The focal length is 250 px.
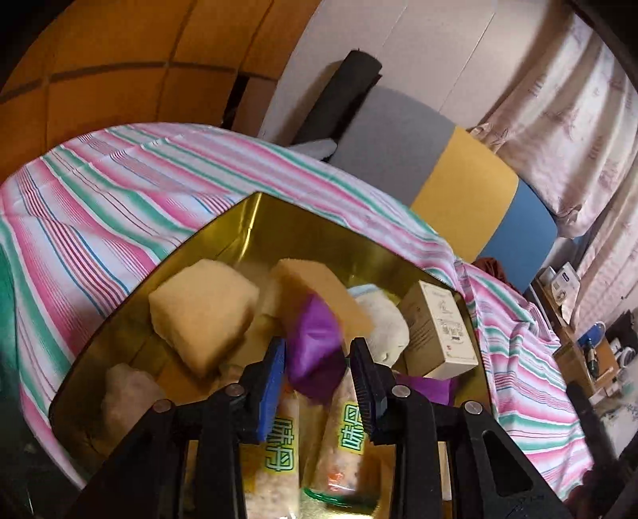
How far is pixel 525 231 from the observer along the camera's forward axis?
2.589ft

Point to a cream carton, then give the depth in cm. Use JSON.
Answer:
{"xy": [443, 327], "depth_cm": 20.1}

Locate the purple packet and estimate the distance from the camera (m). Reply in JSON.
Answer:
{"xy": [315, 343], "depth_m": 0.115}

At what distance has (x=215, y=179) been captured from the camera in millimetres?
326

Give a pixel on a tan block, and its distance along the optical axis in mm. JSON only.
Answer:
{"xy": [203, 311], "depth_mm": 134}

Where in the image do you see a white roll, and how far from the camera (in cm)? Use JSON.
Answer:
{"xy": [385, 323], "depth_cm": 19.1}

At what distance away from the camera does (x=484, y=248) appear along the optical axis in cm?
87.2

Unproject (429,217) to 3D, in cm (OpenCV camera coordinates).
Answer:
(45.1, -24.7, 88.9)

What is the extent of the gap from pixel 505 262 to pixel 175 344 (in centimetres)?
119.6

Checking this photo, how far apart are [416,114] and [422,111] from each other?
0.035m

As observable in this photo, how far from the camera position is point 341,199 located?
0.423 meters

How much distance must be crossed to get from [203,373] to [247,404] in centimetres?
7.4

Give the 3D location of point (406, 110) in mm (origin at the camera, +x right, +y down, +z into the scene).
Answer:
(359, -672, 762)

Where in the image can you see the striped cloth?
[100, 208]

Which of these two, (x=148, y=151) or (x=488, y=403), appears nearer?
(x=488, y=403)

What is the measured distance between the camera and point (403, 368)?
214 millimetres

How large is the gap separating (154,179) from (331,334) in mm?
326

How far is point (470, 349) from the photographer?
0.193 m

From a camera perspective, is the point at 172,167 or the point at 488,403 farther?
the point at 172,167

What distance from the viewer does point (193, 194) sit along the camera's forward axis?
0.267m

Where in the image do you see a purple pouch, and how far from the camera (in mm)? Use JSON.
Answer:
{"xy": [431, 389], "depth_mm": 163}

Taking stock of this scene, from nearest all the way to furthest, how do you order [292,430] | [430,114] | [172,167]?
[292,430]
[172,167]
[430,114]

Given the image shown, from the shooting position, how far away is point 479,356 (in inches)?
7.57
